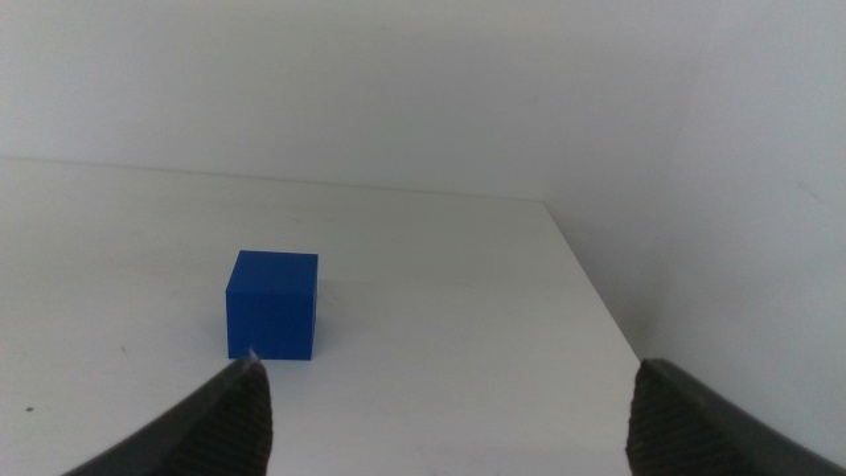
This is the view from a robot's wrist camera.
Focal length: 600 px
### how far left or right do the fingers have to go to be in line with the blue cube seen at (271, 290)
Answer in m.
Left by 0.098 metres.

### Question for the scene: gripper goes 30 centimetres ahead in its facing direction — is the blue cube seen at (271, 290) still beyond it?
No.

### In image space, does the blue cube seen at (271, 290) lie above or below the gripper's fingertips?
Above.

